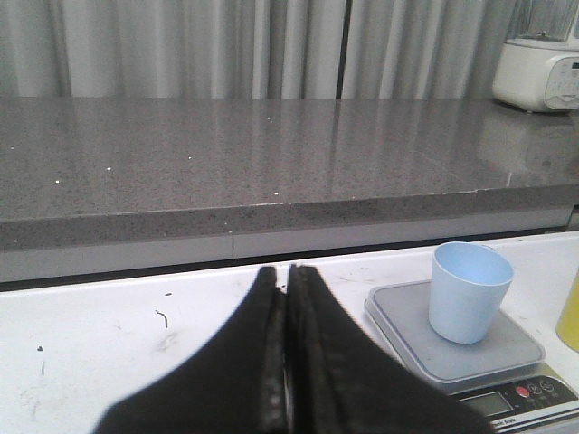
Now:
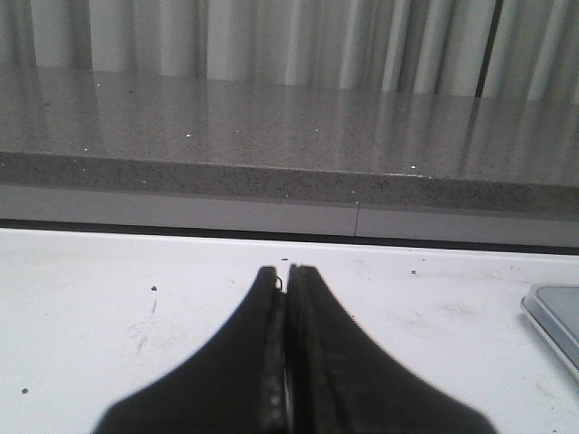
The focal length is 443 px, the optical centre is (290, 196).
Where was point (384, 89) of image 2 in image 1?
[255, 97]
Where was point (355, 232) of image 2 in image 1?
[232, 255]
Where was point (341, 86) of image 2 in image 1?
[214, 95]
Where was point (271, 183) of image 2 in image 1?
[148, 226]
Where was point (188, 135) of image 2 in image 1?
[57, 180]
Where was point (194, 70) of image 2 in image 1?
[57, 87]
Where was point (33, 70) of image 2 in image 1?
out of view
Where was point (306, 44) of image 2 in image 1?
[174, 57]
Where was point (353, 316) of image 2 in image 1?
hidden
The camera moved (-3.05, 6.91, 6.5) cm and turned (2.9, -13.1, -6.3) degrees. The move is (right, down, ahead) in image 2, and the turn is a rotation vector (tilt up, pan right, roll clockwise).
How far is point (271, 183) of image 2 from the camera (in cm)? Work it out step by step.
Same point in image 1: (148, 226)
Lens distortion: small
Corrected for the turn = (148, 226) rotated by (-2.9, 13.1, 6.3) degrees = (250, 237)
Parallax in y = 237 - 183 = 54 px
Pixels from centre = 237 - 196 = 41 px
Depth = (focal length · move down - pixels from centre · move ahead) / parallax = (443 · 6.91 - 41 · 6.5) / 54 = (3061.13 - 266.5) / 54 = 2794.63 / 54 = 51.8 cm
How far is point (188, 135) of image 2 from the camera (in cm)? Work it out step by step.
Same point in image 1: (57, 180)
Lens distortion: small
Corrected for the turn = (57, 180) rotated by (-2.9, 13.1, 6.3) degrees = (176, 185)
Parallax in y = 185 - 135 = 50 px
Pixels from centre = 185 - 196 = -11 px
Depth = (focal length · move down - pixels from centre · move ahead) / parallax = (443 · 6.91 - (-11) · 6.5) / 50 = (3061.13 - (-71.5)) / 50 = 3132.63 / 50 = 62.7 cm
